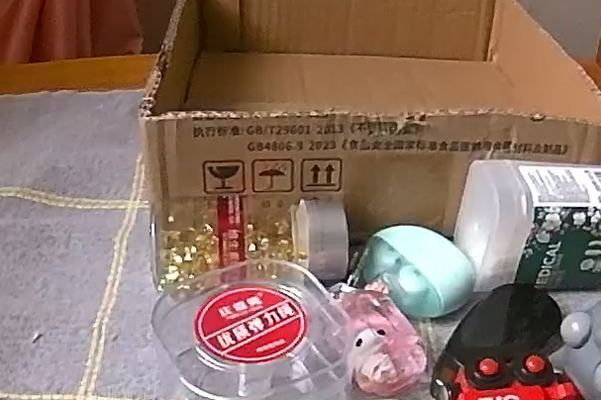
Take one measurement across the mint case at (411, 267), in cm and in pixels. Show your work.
Actual size ~ 5.7 cm
Opposite edges: (368, 241), (468, 302)
Size in pixels = sqrt((468 - 368)**2 + (302 - 241)**2) = 117 px
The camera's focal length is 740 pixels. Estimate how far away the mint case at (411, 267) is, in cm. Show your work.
Distance from the camera = focal length * actual size / size in pixels = 740 * 5.7 / 117 = 36.1 cm
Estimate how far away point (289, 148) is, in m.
0.349
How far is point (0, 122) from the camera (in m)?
0.494
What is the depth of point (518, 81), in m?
0.511
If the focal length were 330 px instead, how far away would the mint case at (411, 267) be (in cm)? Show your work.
Distance from the camera = focal length * actual size / size in pixels = 330 * 5.7 / 117 = 16.1 cm
